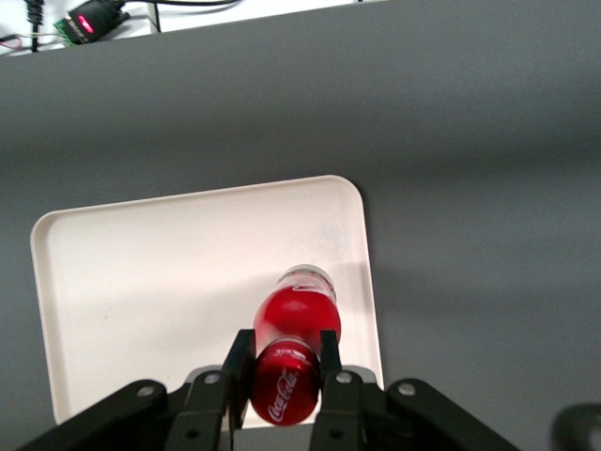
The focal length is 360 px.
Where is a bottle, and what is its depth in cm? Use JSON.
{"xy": [299, 309], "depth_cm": 18.8}
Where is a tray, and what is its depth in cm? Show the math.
Pixel: (151, 284)
Opposite edges: (41, 317), (370, 278)
Apparent size = √((370 - 41)² + (317 - 278)²) = 331 px
Physical size ≈ 38.2 cm
Distance from the camera = focal length · physical size / apparent size = 360 · 38.2 / 331 = 41.5 cm
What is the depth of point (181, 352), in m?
0.409
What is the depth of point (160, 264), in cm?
40.8
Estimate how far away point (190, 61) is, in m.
0.400
